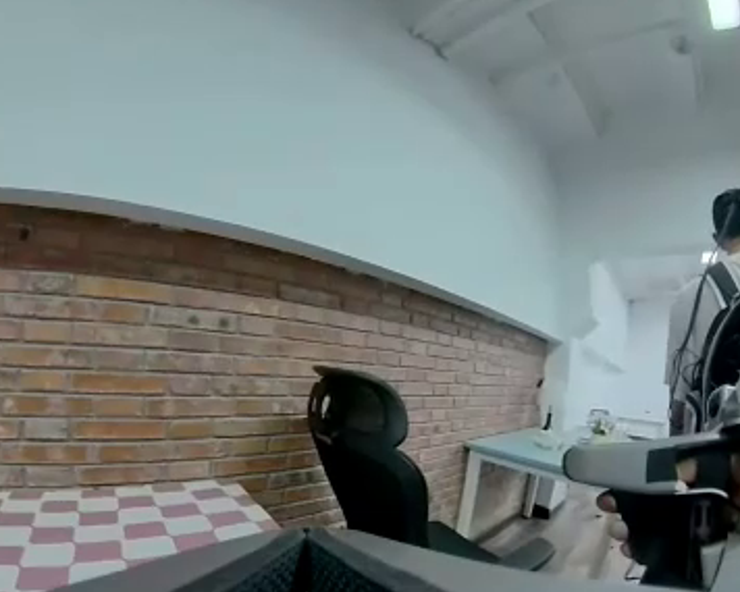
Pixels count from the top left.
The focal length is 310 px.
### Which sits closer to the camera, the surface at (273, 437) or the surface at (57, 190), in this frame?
surface at (57, 190)

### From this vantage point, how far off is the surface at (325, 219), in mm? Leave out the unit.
928

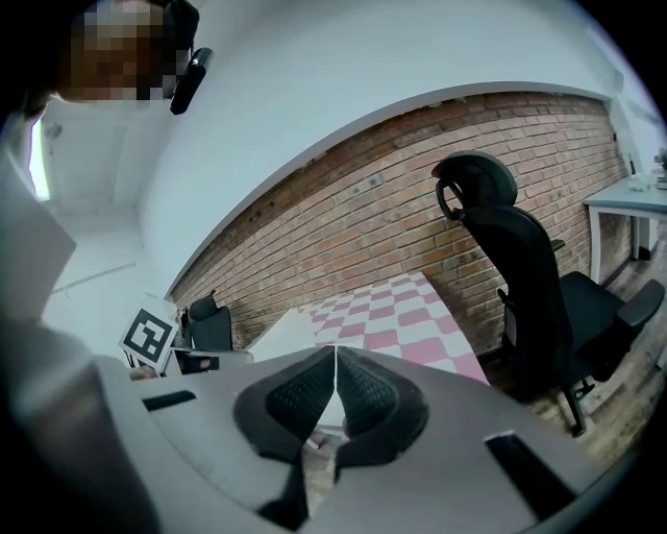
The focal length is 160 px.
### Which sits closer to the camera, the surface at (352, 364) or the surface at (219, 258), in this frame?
surface at (352, 364)

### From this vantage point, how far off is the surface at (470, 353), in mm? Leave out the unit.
200

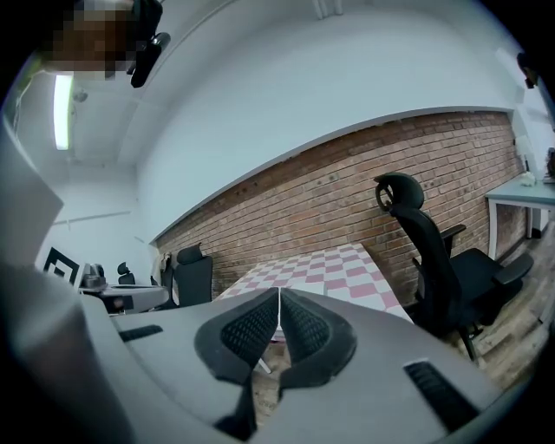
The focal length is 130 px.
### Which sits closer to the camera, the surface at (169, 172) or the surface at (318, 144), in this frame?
surface at (318, 144)

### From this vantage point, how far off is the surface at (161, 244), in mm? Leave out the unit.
1877

